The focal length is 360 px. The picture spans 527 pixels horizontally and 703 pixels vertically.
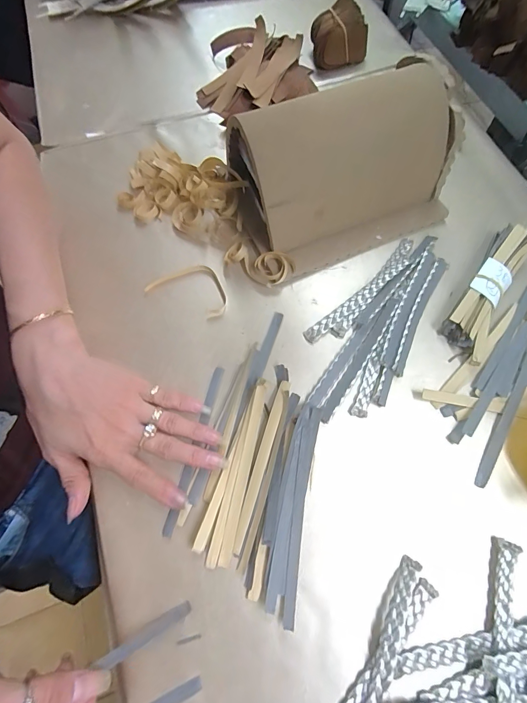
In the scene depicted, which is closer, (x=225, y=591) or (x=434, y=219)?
(x=225, y=591)

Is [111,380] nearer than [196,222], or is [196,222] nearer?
[111,380]

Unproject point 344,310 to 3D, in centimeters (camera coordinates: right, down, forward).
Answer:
(7.9, -4.2, 33.7)

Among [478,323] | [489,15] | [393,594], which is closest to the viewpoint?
[393,594]

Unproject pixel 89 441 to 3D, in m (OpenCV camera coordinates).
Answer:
(-0.133, 0.067, 0.292)

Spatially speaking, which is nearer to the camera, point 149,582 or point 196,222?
point 149,582

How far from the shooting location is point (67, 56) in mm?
466

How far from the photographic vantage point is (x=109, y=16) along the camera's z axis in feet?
1.58

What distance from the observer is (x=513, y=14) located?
1.103 feet

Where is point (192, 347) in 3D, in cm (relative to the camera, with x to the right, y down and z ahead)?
(-6.6, -0.7, 33.9)

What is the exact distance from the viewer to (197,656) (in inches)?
10.82

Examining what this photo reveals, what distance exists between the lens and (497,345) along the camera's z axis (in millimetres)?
331

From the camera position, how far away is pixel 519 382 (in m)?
0.32

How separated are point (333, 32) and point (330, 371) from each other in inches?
16.95

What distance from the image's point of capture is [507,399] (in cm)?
31.2

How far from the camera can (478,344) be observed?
1.048ft

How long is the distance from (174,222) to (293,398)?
225mm

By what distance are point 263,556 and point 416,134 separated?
378mm

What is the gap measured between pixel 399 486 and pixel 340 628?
10.9 centimetres

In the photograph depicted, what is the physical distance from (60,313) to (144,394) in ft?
0.32

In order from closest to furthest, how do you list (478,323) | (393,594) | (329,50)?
1. (393,594)
2. (478,323)
3. (329,50)

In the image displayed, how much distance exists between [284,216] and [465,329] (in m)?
0.20

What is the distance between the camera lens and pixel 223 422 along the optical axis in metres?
0.31
